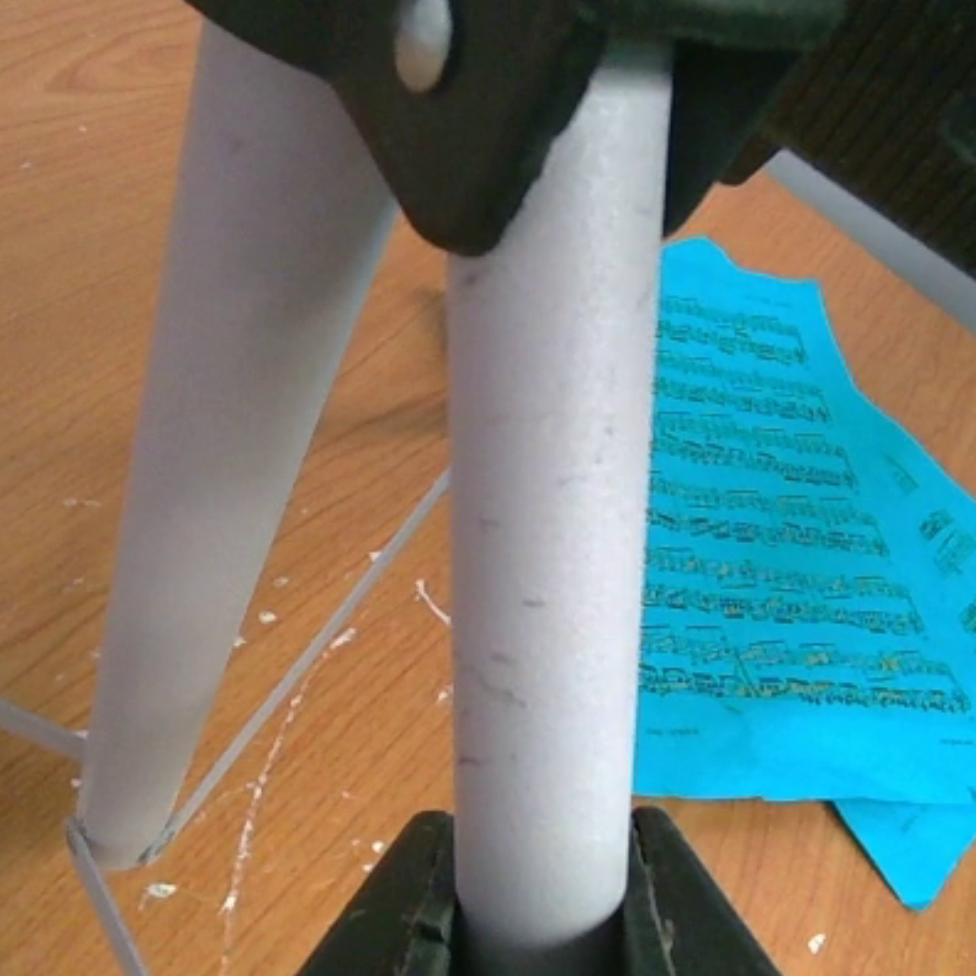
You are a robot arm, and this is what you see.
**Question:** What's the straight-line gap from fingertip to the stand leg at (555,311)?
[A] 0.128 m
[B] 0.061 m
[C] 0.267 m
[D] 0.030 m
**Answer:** [B] 0.061 m

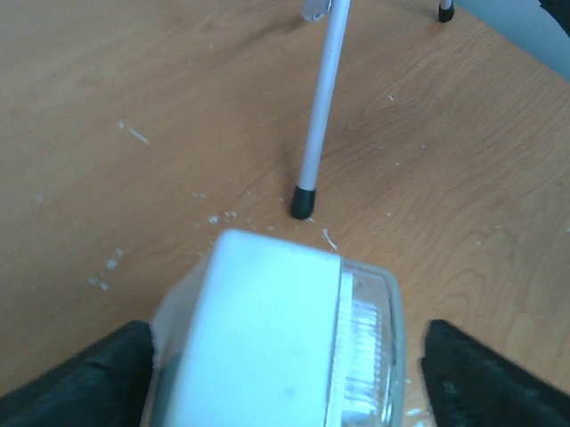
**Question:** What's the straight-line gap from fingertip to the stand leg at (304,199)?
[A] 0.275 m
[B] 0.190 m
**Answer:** [B] 0.190 m

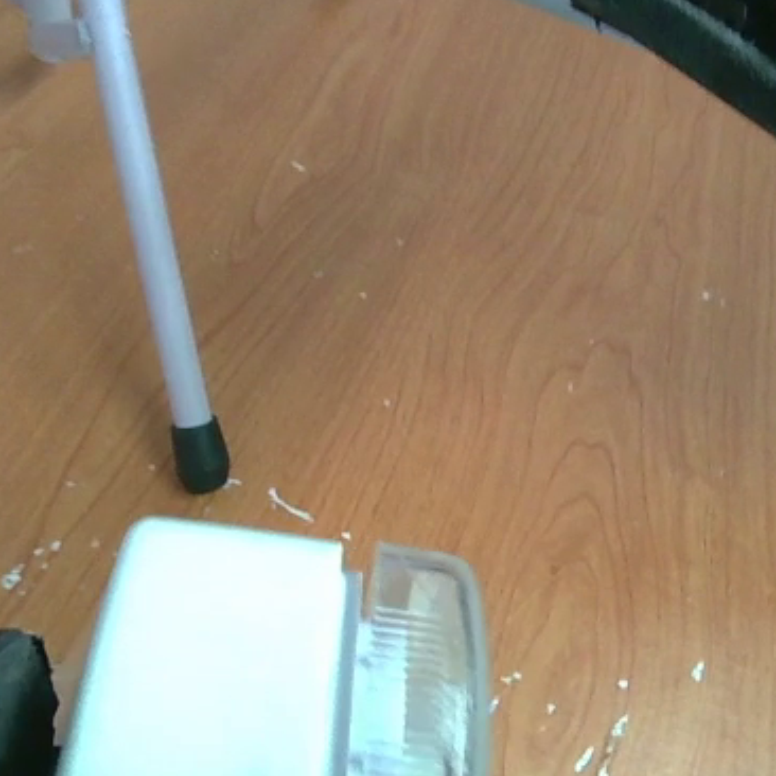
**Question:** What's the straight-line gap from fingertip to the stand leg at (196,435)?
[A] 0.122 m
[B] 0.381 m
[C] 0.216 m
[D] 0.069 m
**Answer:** [C] 0.216 m

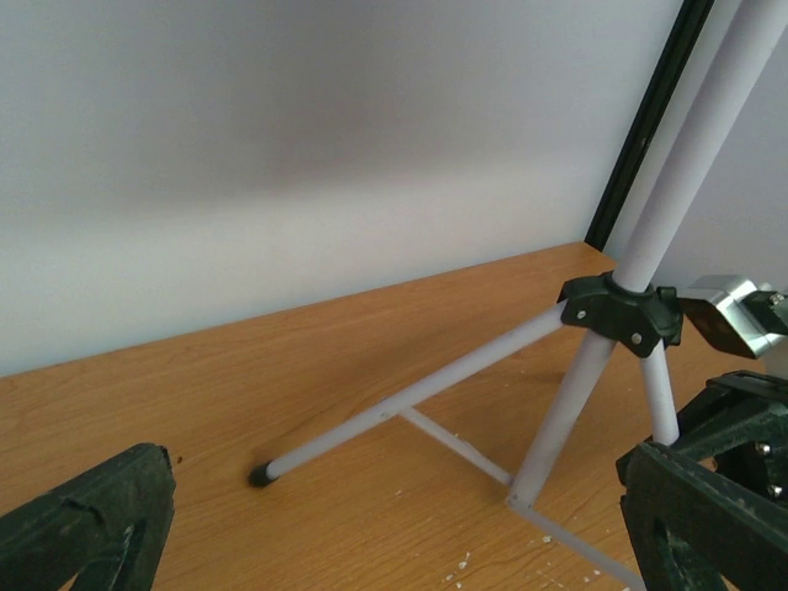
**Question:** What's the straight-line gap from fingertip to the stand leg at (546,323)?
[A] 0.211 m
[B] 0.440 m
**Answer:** [A] 0.211 m

